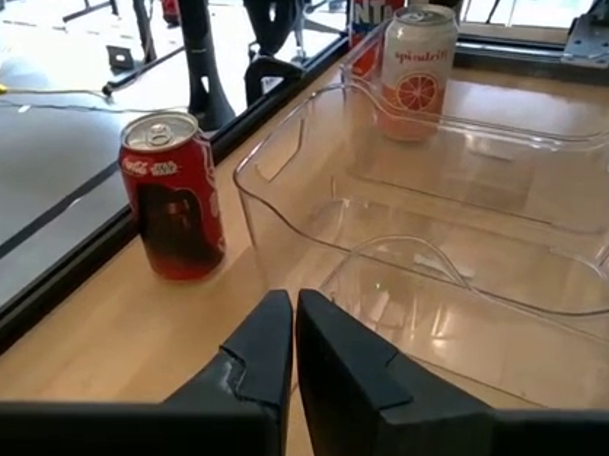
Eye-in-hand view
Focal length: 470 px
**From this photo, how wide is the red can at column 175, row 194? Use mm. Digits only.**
62

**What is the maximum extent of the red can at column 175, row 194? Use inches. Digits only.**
5.1

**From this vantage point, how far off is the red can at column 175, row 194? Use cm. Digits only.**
32.2

